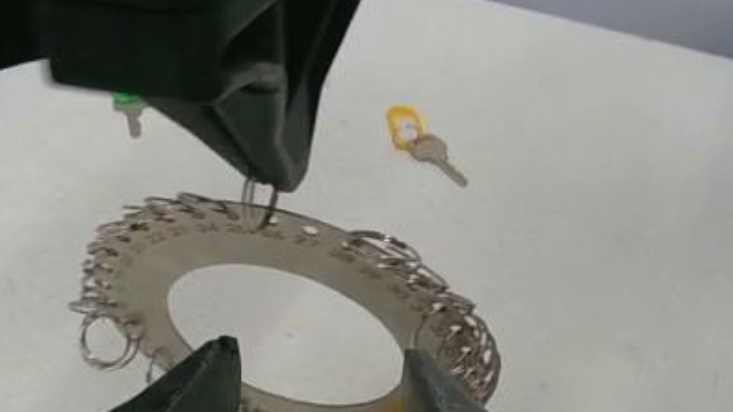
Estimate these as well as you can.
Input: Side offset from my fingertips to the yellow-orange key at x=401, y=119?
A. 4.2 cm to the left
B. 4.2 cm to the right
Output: B
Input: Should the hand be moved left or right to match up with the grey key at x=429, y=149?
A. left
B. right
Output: B
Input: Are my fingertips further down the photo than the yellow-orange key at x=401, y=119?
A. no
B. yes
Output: B
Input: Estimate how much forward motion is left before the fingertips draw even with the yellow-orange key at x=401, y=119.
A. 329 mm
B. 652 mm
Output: A
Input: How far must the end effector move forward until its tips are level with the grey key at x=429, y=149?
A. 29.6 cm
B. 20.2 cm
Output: A
